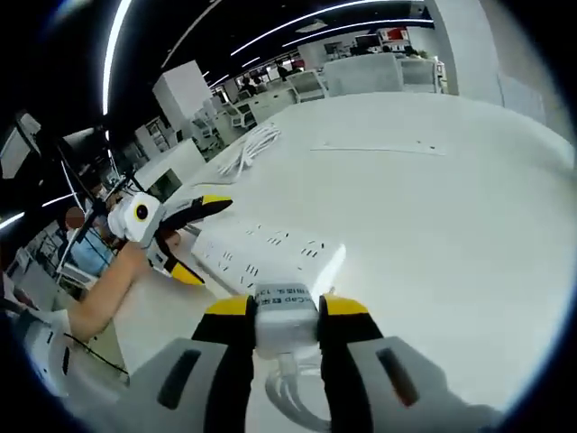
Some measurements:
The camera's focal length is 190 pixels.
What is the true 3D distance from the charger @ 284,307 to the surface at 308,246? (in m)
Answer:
0.099
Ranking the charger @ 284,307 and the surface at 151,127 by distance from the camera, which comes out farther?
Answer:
surface at 151,127
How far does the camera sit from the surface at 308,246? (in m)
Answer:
0.194
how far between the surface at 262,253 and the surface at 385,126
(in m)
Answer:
0.413
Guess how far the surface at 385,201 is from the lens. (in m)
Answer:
0.230
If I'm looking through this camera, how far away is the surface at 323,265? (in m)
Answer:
0.161
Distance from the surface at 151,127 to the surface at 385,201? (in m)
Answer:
6.212
